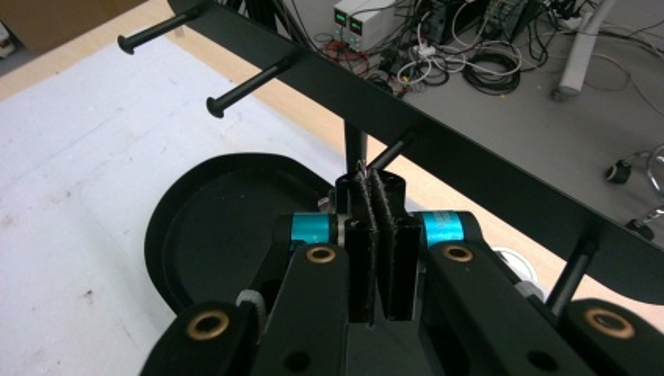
Give a pixel on the black metal rack bar, and its distance along the optical axis in cm.
=> (437, 141), 12 centimeters
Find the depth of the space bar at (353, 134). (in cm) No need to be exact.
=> Space bar not found
Say the depth of pixel (423, 107). (in cm) No need to be exact.
=> 134
